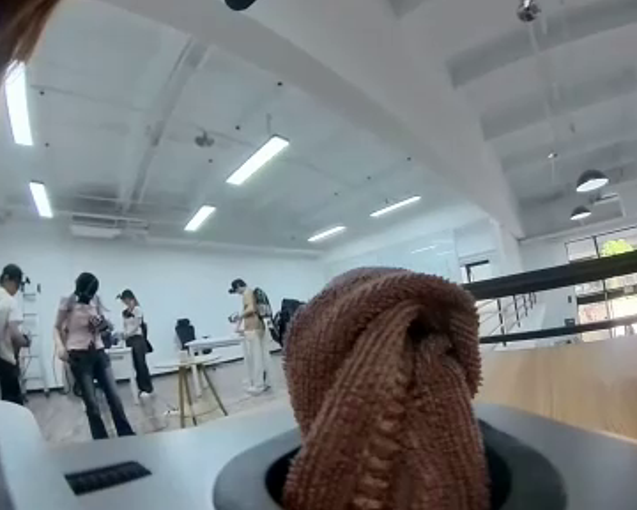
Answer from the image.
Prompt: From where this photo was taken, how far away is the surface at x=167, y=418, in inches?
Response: I'd estimate 119.4 inches.

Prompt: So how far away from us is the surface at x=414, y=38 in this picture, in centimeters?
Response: Estimated at 230.7 centimeters.

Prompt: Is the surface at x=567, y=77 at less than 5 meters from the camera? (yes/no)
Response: Yes.

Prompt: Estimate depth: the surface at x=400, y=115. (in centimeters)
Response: 170.7 centimeters, roughly.

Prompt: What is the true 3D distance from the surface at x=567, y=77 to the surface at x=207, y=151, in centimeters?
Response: They're about 548.8 centimeters apart.

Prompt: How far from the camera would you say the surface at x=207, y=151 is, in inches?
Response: I'd say 167.8 inches.

